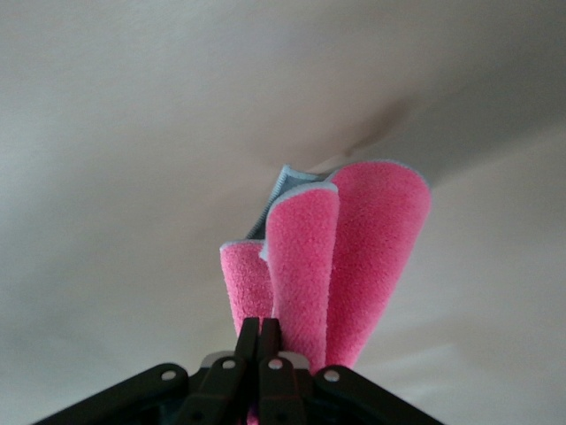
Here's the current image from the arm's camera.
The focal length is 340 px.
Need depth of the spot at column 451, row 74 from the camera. Roughly 25.5 cm.
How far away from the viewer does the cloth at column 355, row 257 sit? Around 22.9 cm.
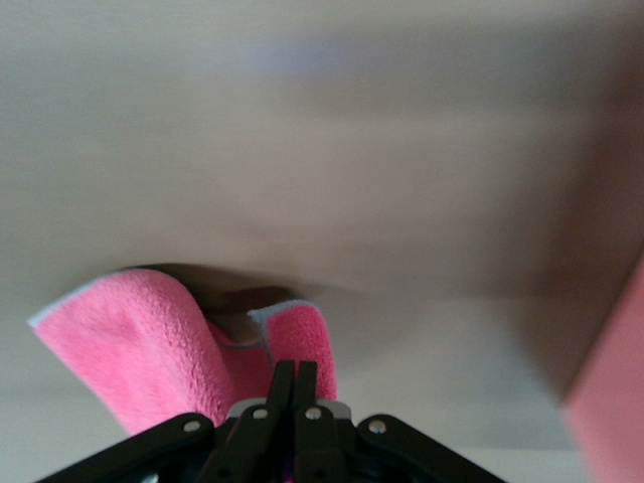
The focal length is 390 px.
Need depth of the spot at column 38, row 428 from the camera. Roughly 29.7 cm.
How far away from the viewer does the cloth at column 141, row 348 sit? Around 19.4 cm.
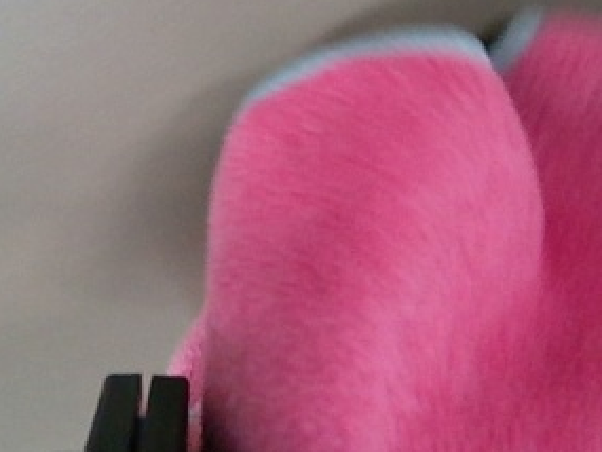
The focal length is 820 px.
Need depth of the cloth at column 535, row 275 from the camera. Roughly 18.9 cm.
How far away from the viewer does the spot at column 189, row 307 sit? Around 22.8 cm.
